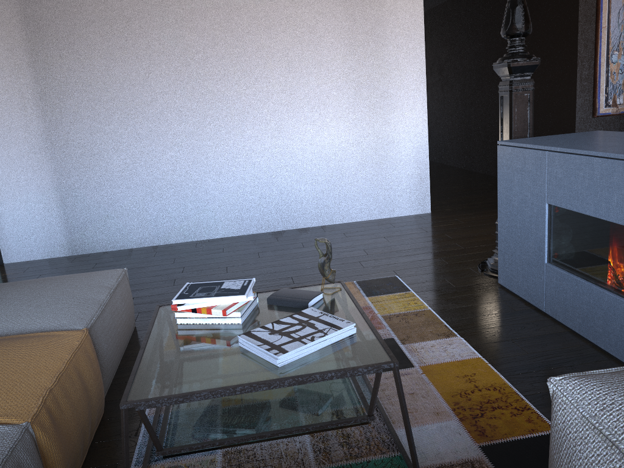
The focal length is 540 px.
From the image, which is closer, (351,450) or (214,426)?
(214,426)

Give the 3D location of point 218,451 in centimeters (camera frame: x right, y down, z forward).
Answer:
(-32, 73, 184)

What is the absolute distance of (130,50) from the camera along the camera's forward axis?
4548mm

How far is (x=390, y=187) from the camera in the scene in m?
5.15

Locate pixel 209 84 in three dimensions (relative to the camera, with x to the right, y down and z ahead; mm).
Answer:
(-888, -1333, 4704)

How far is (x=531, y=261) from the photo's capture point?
277cm

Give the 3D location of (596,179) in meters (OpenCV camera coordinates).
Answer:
(1.16, -0.24, 2.19)

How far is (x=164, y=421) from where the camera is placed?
1664 millimetres

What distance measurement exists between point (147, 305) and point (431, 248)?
6.81 feet

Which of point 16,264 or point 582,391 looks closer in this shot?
point 582,391

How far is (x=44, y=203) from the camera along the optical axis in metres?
4.72

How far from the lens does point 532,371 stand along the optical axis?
7.19 feet

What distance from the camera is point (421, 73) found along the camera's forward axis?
16.3 ft

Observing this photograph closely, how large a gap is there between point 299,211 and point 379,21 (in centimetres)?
184

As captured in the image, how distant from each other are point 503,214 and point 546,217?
1.40ft

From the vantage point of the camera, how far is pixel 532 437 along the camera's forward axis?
1.77m

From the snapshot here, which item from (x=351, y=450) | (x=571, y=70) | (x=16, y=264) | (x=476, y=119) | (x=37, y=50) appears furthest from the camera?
(x=476, y=119)

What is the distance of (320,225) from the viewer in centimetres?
514

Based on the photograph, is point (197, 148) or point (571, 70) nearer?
point (197, 148)

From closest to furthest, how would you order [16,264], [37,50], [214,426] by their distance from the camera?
[214,426], [37,50], [16,264]

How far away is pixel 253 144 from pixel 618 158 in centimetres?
333

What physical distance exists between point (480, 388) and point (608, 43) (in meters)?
4.42

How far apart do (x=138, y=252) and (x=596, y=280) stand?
12.0ft
